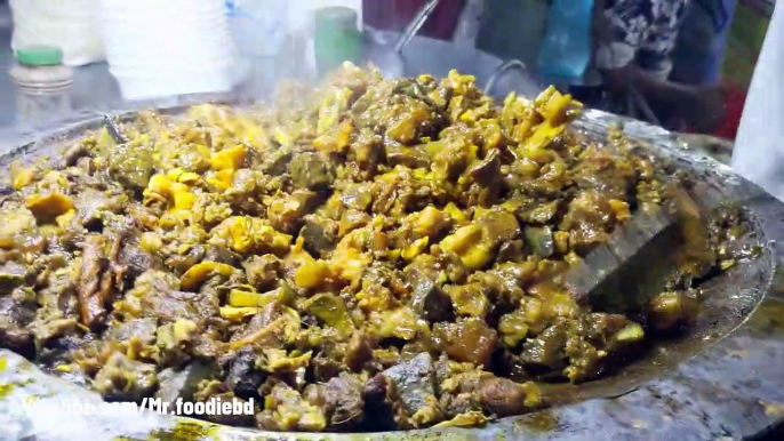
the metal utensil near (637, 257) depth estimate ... 101.3 cm.
